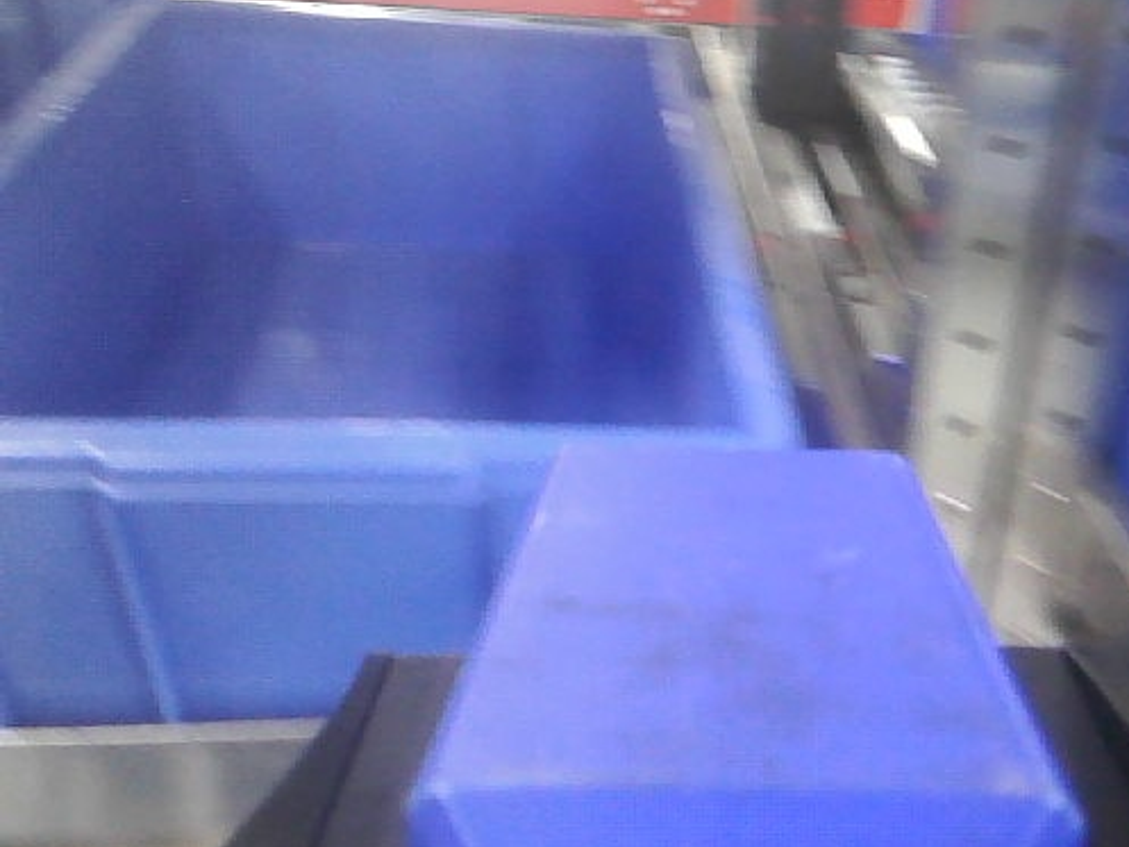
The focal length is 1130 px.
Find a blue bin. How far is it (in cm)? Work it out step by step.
Pixel: (739, 764)
Endpoints: (441, 726), (1032, 726)
Apparent span = 1032 - 441 = 591 px
Actual span ≈ 3.8 cm
Depth = focal length * actual span / apparent span = 1130 * 3.8 / 591 = 7.3 cm
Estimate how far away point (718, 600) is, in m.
0.09
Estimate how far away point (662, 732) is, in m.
0.07
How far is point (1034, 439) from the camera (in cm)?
63.2
